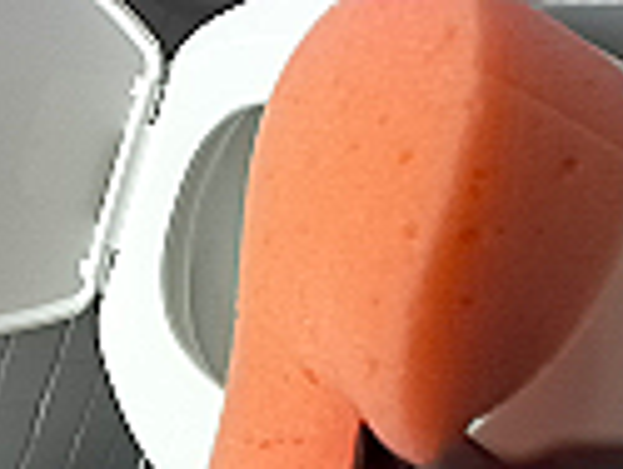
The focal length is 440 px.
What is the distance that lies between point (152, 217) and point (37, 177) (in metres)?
0.117

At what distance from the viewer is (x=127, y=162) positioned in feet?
1.443

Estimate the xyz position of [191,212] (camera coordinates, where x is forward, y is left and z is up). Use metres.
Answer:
(0.437, 0.119, 0.022)

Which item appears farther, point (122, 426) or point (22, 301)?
point (122, 426)

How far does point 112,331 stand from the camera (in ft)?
1.400

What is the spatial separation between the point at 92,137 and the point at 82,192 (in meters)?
0.056

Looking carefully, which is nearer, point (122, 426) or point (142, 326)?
point (142, 326)

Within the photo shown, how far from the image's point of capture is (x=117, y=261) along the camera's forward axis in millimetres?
449

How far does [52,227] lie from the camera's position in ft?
1.446

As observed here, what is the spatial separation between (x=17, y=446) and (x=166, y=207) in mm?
710

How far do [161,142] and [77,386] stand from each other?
66.1cm

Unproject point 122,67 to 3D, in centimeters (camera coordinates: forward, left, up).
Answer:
(43.6, 18.7, 16.5)

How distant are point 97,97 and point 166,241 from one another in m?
0.161

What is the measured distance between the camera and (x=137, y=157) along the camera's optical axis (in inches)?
17.36

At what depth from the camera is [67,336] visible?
2.679 feet

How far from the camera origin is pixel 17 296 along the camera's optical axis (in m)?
0.435

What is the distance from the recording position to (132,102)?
0.443 meters

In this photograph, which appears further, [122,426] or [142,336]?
[122,426]

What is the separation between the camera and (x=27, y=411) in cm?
80.9

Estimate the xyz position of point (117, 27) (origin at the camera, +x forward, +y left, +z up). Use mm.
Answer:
(428, 189, 201)

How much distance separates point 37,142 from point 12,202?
0.204 feet
